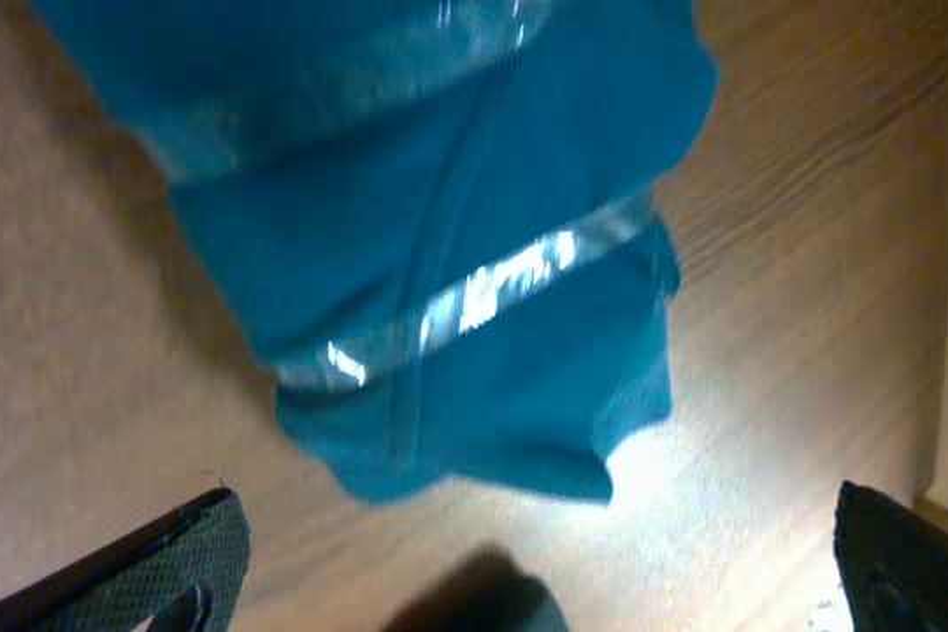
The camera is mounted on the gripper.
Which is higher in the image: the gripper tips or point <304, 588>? the gripper tips
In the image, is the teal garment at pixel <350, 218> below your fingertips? no
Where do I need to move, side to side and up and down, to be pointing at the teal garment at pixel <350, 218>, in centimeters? left: 3.6 cm / up: 3.9 cm
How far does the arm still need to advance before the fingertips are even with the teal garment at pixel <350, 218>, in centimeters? 4.6 cm
